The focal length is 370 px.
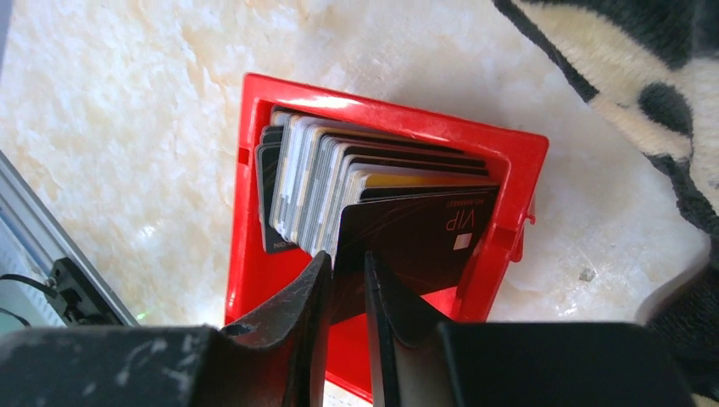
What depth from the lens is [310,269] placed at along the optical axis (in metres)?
0.12

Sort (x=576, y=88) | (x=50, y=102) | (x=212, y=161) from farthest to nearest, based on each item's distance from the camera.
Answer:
(x=50, y=102), (x=212, y=161), (x=576, y=88)

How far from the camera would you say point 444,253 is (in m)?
0.16

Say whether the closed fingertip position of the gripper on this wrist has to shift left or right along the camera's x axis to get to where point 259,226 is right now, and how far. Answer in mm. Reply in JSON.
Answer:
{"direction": "left", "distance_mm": 46}

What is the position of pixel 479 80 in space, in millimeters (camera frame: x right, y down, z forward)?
(61, -64, 186)

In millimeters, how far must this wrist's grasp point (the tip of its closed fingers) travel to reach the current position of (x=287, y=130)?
59

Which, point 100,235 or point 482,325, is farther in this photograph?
point 100,235

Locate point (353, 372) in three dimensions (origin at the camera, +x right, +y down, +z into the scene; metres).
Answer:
(-0.003, 0.099, 0.218)

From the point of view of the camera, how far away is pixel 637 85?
0.10m

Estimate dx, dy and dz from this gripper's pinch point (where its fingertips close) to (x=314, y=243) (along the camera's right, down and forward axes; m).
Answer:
(-0.015, -0.004, 0.010)

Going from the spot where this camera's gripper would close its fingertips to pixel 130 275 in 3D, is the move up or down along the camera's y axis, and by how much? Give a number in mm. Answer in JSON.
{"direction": "down", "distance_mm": 46}

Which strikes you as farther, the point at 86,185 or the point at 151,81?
the point at 86,185

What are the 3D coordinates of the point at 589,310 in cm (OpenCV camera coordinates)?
(11.9, 5.4, 18.9)

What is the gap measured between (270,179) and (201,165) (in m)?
0.14

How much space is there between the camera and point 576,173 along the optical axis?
0.18 m

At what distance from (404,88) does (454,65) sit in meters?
0.03

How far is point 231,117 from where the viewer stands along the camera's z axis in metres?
0.26

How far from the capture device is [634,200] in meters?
0.17

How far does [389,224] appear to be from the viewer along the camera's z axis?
13.9cm

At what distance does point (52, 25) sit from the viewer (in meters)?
0.32

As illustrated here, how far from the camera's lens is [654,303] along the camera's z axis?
175 millimetres

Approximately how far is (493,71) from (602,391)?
179mm

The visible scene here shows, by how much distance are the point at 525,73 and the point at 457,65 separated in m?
0.03

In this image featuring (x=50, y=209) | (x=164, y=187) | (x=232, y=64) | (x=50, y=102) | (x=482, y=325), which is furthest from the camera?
(x=50, y=209)

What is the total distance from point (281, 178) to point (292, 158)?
0.036 ft

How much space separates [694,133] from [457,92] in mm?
121

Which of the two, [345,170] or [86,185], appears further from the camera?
[86,185]
